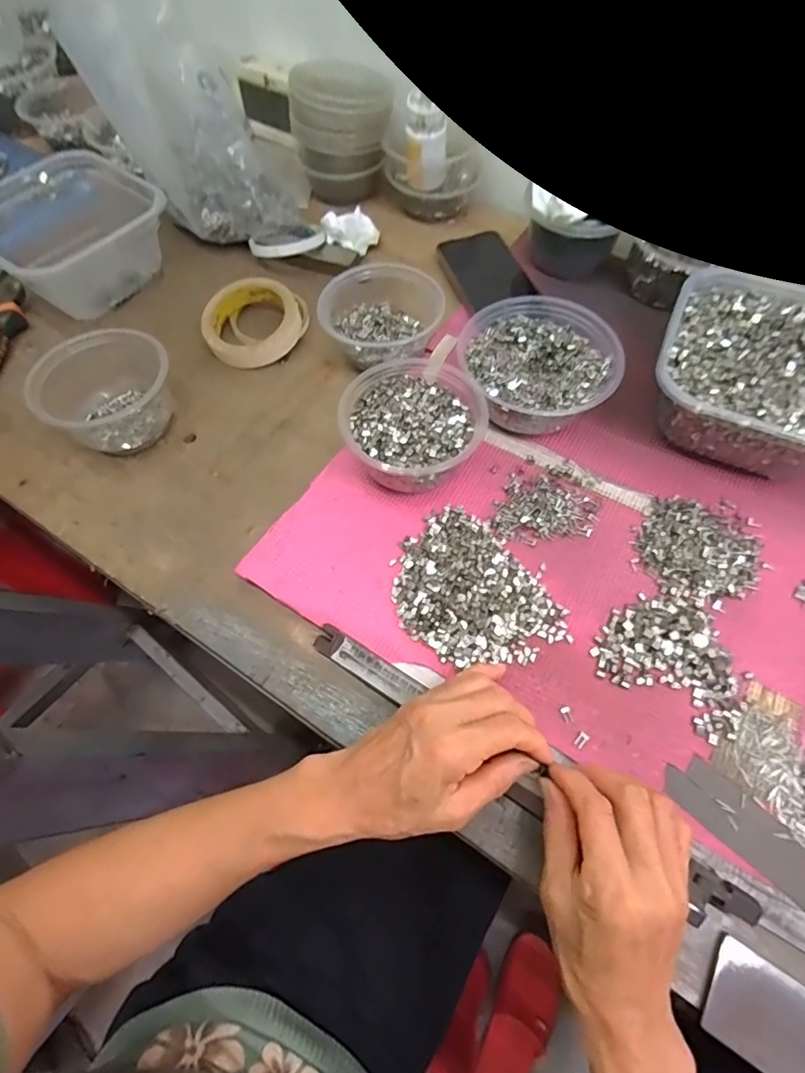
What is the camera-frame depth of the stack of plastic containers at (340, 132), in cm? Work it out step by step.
Edge pixels: (339, 60), (339, 206)
Physical size across the view ≈ 17.6 cm
Size in pixels = 206 − 60 = 146 px
Focal length ≈ 510 px
Distance = focal length × physical size ÷ size in pixels = 510 × 17.6 ÷ 146 = 61.5 cm
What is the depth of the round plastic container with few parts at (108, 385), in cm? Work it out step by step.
Edge pixels: (23, 391), (171, 392)
Physical size across the view ≈ 13.3 cm
Size in pixels = √((171 − 23)² + (392 − 391)²) = 148 px
Distance = focal length × physical size ÷ size in pixels = 510 × 13.3 ÷ 148 = 45.8 cm
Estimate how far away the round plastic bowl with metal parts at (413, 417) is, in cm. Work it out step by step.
Edge pixels: (338, 425), (487, 425)
Physical size across the view ≈ 12.6 cm
Size in pixels = 487 − 338 = 149 px
Distance = focal length × physical size ÷ size in pixels = 510 × 12.6 ÷ 149 = 43.1 cm
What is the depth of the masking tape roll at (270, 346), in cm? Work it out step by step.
Edge pixels: (200, 324), (309, 324)
Physical size across the view ≈ 11.3 cm
Size in pixels = 309 − 200 = 109 px
Distance = focal length × physical size ÷ size in pixels = 510 × 11.3 ÷ 109 = 52.9 cm
